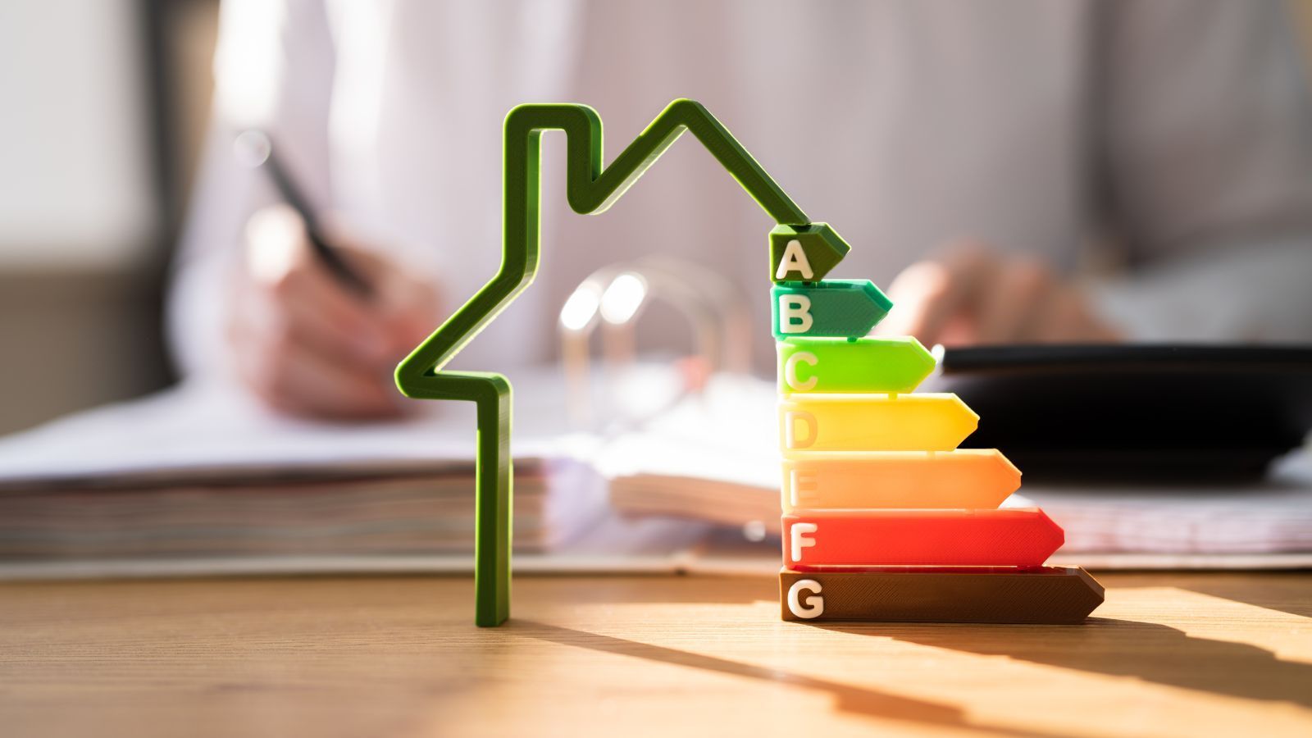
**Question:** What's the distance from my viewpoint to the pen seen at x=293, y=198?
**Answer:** Depth: 0.61 meters.

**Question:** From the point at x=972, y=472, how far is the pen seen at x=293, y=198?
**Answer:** I get 0.37 meters.

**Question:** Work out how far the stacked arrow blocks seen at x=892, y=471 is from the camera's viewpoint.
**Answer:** About 0.36 meters from the camera.

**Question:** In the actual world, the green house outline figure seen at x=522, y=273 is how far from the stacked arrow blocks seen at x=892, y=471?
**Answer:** Just about 0.12 meters.

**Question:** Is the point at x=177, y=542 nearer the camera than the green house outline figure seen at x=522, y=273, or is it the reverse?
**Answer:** The green house outline figure seen at x=522, y=273 is nearer the lens.

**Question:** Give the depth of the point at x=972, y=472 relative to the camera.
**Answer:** Around 0.36 meters.

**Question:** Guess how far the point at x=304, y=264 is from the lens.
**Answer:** Close to 0.67 meters.

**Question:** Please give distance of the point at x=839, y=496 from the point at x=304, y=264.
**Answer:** Roughly 0.39 meters.

